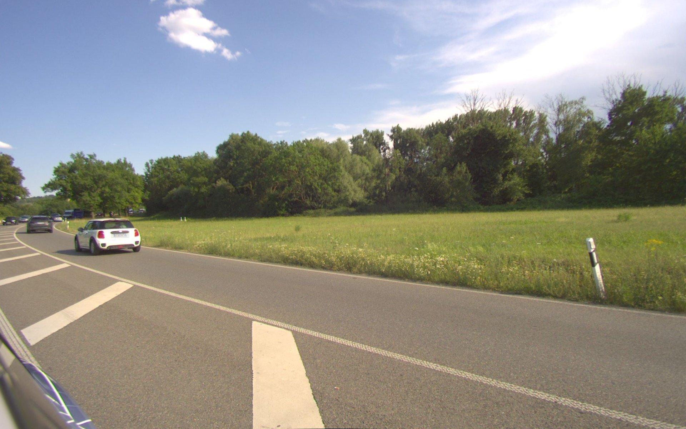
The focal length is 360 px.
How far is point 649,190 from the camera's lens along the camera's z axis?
34.9 meters

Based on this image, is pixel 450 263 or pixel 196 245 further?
pixel 196 245

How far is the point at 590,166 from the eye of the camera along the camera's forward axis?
43.2 metres

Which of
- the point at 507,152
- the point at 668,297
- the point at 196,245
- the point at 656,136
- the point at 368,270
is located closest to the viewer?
the point at 668,297

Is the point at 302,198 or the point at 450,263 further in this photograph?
the point at 302,198

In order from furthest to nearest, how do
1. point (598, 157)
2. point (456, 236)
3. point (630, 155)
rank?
point (598, 157) > point (630, 155) > point (456, 236)

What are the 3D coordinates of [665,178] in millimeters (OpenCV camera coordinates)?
(31102, -3214, 33865)

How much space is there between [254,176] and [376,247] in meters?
63.9

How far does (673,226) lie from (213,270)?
1407cm

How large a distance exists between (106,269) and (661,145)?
5008cm

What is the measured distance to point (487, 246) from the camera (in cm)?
974

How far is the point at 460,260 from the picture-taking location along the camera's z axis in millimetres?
8552

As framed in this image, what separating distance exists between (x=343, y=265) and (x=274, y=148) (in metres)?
67.9

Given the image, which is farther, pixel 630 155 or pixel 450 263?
pixel 630 155

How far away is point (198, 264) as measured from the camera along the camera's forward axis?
37.2 feet

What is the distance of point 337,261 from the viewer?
9.98m

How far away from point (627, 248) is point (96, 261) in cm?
1594

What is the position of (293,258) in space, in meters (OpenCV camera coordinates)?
(-1.41, 1.41, 11.38)

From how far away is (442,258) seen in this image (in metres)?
8.57

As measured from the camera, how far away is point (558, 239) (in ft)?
33.4

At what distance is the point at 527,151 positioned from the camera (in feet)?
163

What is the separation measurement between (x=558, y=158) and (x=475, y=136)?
1053cm

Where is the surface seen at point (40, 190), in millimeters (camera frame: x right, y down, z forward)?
(-64884, -4755, 77895)
